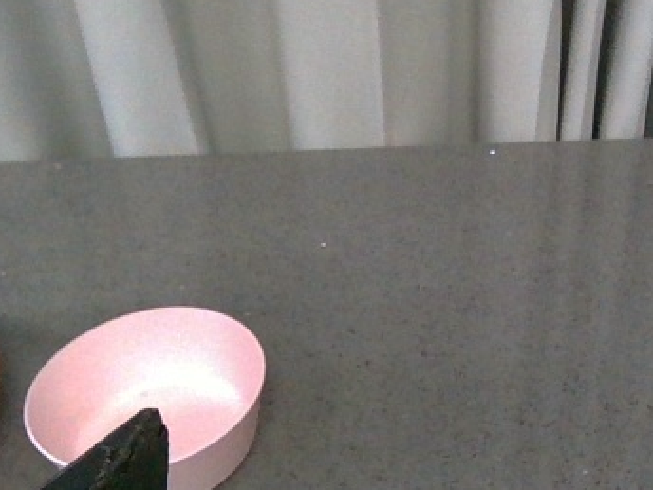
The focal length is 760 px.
Input: The bowl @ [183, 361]: left or right of the hand?
Output: Left
Input: camera to the bowl distance pls
Output: Approx. 17.2 inches
